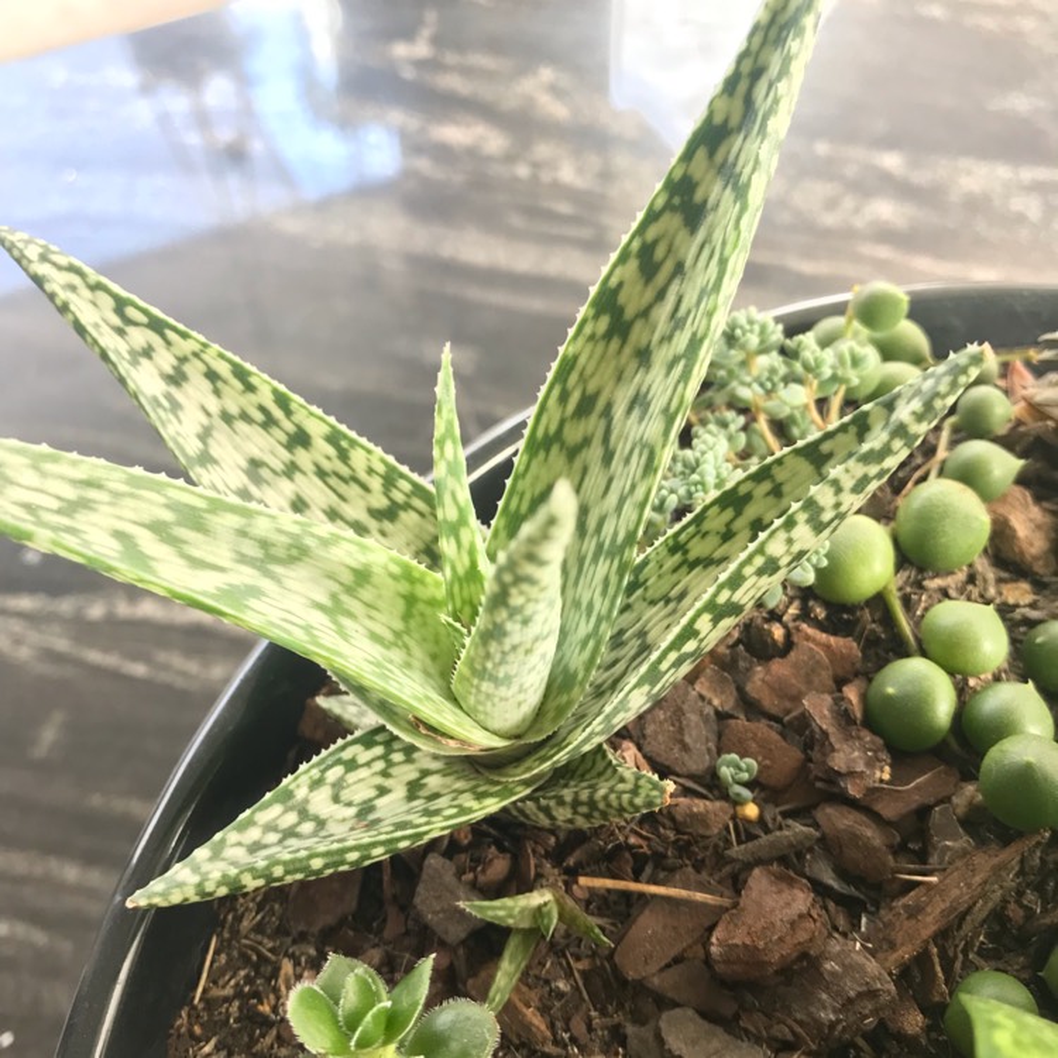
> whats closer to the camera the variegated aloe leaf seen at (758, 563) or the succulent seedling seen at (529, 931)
variegated aloe leaf
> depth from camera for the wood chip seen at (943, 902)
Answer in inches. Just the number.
6.6
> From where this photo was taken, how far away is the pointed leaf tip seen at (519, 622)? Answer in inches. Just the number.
5.0
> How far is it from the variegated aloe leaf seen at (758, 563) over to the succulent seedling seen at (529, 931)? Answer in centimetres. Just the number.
5.7
